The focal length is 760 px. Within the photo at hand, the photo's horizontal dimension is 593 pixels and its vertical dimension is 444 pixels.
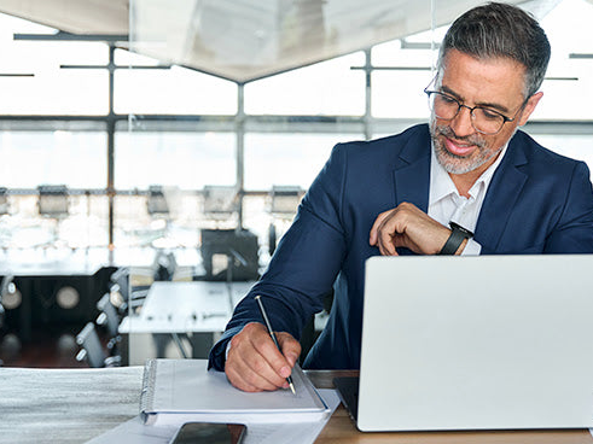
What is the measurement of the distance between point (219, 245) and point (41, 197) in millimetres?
7067

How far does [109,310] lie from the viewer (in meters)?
4.81

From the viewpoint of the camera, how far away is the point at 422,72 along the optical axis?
4.40 metres

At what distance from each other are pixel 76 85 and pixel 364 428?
1083cm

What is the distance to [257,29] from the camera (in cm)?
430

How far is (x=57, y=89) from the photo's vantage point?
442 inches

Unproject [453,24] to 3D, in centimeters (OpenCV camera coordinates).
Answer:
(35, -44, 168)

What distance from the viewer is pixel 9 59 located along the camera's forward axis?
11206 mm

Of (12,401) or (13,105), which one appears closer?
(12,401)

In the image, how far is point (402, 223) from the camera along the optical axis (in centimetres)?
166

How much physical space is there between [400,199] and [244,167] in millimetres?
2663

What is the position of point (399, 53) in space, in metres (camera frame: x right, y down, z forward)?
(0.59, -0.97, 4.37)

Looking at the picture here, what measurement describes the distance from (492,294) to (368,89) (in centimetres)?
335

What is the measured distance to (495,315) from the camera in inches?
43.9

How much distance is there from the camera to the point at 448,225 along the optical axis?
6.08 feet

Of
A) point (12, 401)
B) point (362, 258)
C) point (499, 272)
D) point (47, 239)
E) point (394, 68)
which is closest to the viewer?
point (499, 272)

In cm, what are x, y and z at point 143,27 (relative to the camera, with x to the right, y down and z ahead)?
(-85, -109, 423)

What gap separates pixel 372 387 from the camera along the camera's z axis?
3.80 ft

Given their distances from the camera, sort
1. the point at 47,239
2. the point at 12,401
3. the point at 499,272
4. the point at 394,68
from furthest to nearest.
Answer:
the point at 47,239
the point at 394,68
the point at 12,401
the point at 499,272

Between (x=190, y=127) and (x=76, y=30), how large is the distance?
7.44m

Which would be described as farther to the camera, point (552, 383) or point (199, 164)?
point (199, 164)

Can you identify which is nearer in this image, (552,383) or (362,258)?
(552,383)

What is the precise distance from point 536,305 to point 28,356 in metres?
6.57
